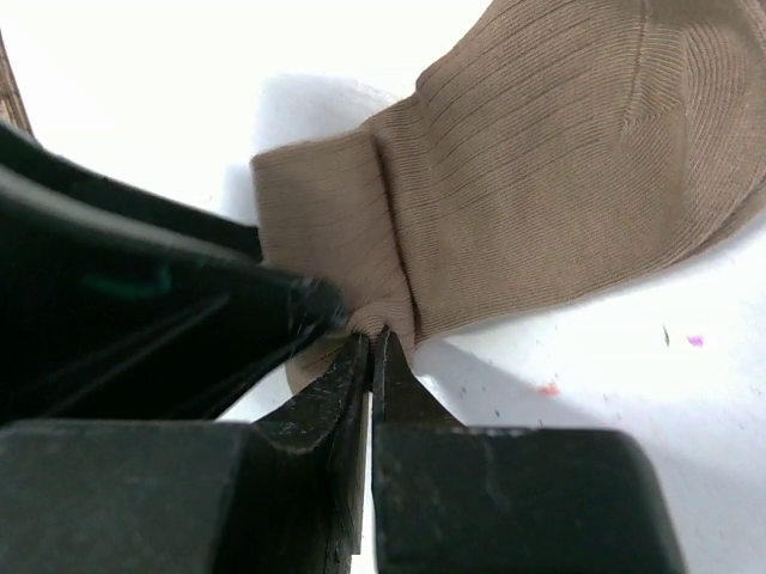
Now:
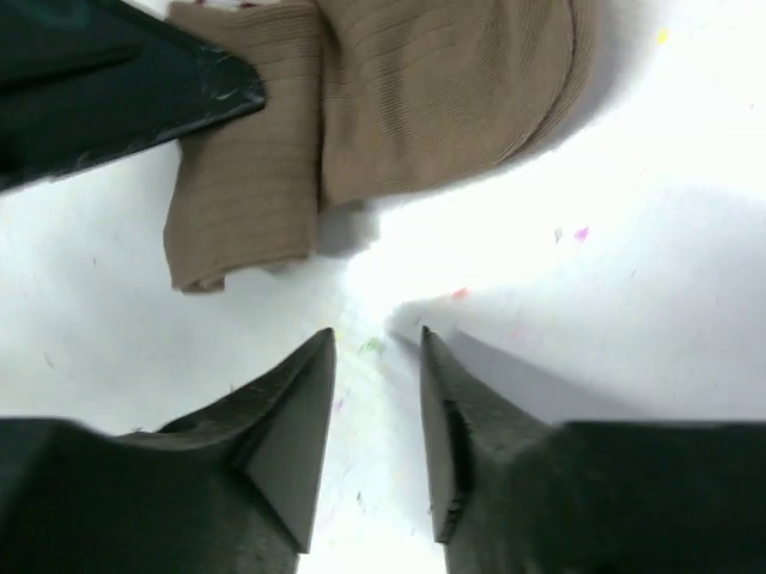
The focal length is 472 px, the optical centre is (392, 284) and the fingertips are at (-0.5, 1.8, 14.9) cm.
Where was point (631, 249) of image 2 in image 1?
[755, 362]
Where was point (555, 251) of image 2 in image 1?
[665, 354]
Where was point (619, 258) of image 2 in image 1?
[741, 371]
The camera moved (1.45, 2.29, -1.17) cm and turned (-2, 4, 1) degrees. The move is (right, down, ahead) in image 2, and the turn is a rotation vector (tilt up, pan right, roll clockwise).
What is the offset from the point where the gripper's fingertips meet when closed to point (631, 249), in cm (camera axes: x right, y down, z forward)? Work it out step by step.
Match in image 1: (755, 362)
Lens distortion: small
With the camera's turn undone = (755, 362) rotated by (2, -4, -1) degrees = (705, 336)
Parallax in y = 336 - 249 = 87 px
Pixels from centre = 336 - 284 = 52 px
Depth = (focal length × move down - pixels from centre × move ahead) / parallax = (472 × 2.29 - 52 × (-1.17)) / 87 = (1080.88 - (-60.84)) / 87 = 1141.72 / 87 = 13.1 cm
Right of the camera = (x - centre x) × depth / focal length = (631 - 392) × 13.1 / 472 = 6.6 cm
Down from the camera = (y - centre y) × depth / focal length = (249 - 284) × 13.1 / 472 = -1.0 cm
From the fingertips = (right, down, depth) - fingertips = (6.6, -1.0, 13.1) - (-0.5, 1.8, 14.9) = (7.1, -2.8, -1.8) cm
Would the fingertips close on that exact spot? no
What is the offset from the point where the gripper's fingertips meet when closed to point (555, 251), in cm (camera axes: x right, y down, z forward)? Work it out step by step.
Match in image 1: (665, 354)
Lens distortion: small
With the camera's turn undone = (665, 354) rotated by (2, -4, -1) degrees = (623, 331)
Parallax in y = 331 - 251 = 80 px
Pixels from centre = 331 - 284 = 47 px
Depth = (focal length × move down - pixels from centre × move ahead) / parallax = (472 × 2.29 - 47 × (-1.17)) / 80 = (1080.88 - (-54.99)) / 80 = 1135.87 / 80 = 14.2 cm
Right of the camera = (x - centre x) × depth / focal length = (555 - 392) × 14.2 / 472 = 4.9 cm
Down from the camera = (y - centre y) × depth / focal length = (251 - 284) × 14.2 / 472 = -1.0 cm
From the fingertips = (right, down, depth) - fingertips = (4.9, -1.0, 14.2) - (-0.5, 1.8, 14.9) = (5.4, -2.8, -0.7) cm
Would the fingertips close on that exact spot? no
